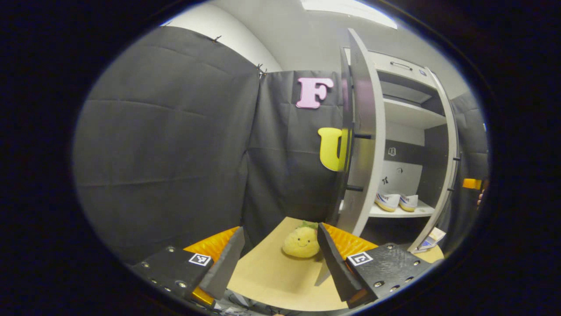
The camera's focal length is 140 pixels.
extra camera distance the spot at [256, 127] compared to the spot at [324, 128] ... 15.1 centimeters
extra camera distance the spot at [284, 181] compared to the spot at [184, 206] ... 46.0 centimeters
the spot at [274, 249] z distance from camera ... 65.8 centimeters
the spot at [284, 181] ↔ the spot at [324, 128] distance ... 53.6 centimeters
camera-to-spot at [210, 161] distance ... 77.6 centimeters
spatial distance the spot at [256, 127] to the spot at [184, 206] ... 85.6 centimeters
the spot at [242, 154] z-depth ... 106.8 centimeters
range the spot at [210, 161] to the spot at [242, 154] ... 32.3 centimeters
